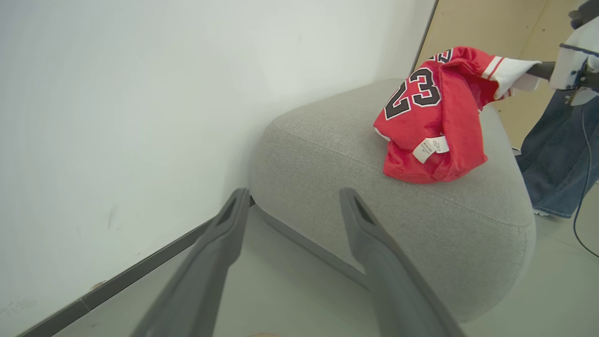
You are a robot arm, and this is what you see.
camera depth of the clothing located at column 435, row 117 (mm)	341
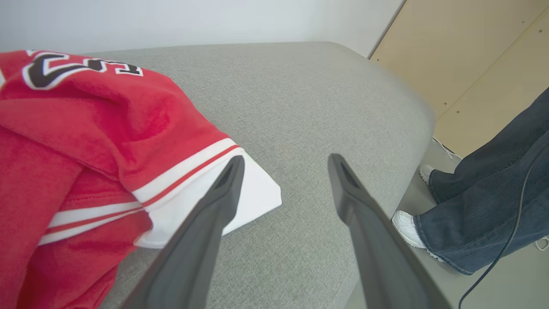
camera depth of the wooden panel located at column 471, row 51 (mm)	938
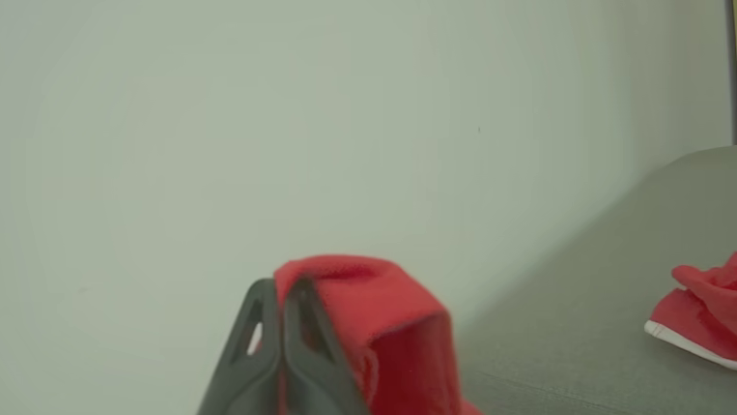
camera depth of the surface at column 97, row 115 (mm)	420
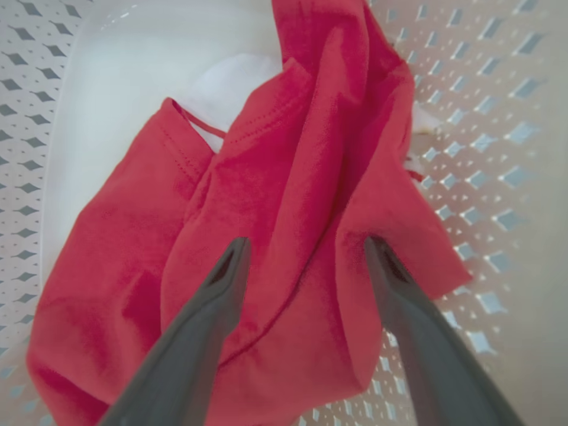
camera depth of the surface at column 168, row 226 (mm)	170
